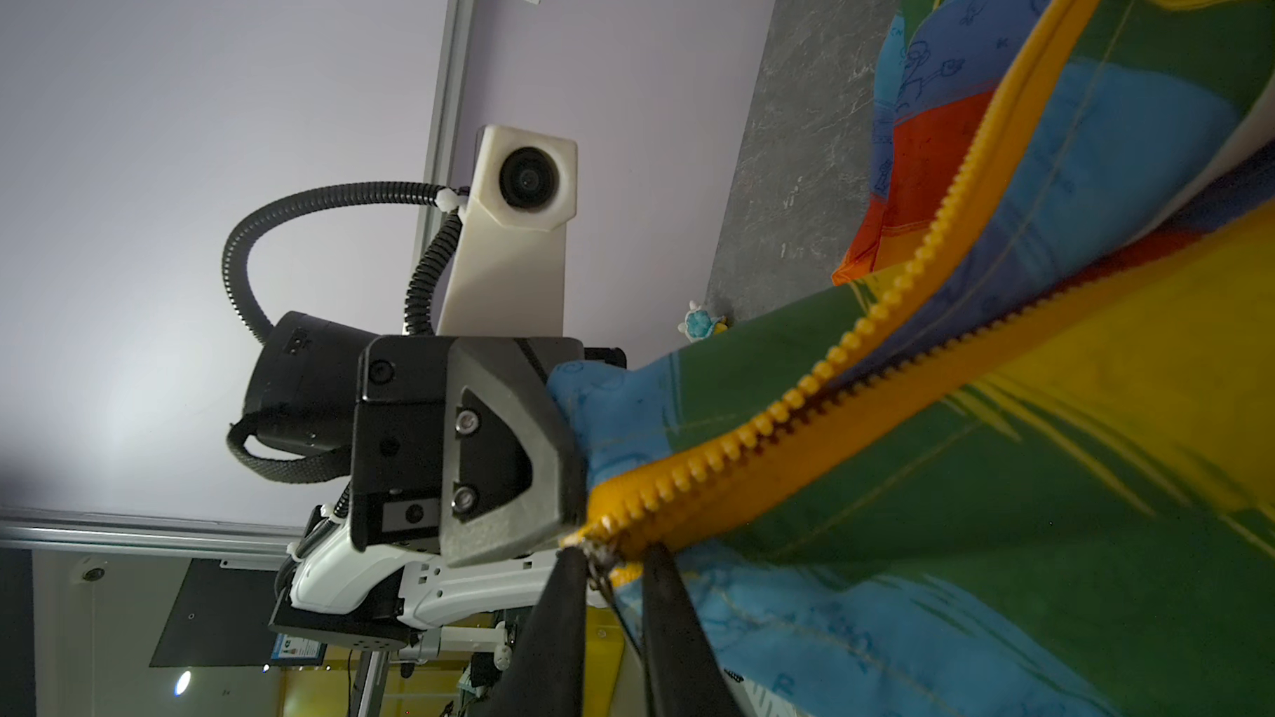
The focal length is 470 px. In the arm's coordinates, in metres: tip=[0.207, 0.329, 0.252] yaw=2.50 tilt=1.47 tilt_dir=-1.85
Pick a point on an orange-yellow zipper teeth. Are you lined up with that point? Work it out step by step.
Orange-yellow zipper teeth: pixel (650, 499)
Where the gripper would land if it went straight down: right of the picture
Offset right in the picture ~ 0.018 m, after correcting for the viewing angle (in raw pixels, the point is left of the landing spot)
Offset up in the picture ~ 0.007 m
Picture right, in the arm's axes = (cos(yaw), sin(yaw)) = (cos(2.50), sin(2.50)) = (-0.801, 0.598)
Picture up, in the arm's axes = (-sin(yaw), cos(yaw)) = (-0.598, -0.801)
Move = offset right * picture right + offset up * picture up = 0.018 * (-0.801, 0.598) + 0.007 * (-0.598, -0.801) = (-0.019, 0.005) m
Goal = tip + move = (0.207, 0.329) + (-0.019, 0.005) = (0.188, 0.334) m
Distance to move = sqrt((-0.019)**2 + 0.005**2) = 0.01965 m
Lined up (within 0.02 m)? 0.01965 < 0.02, so yes
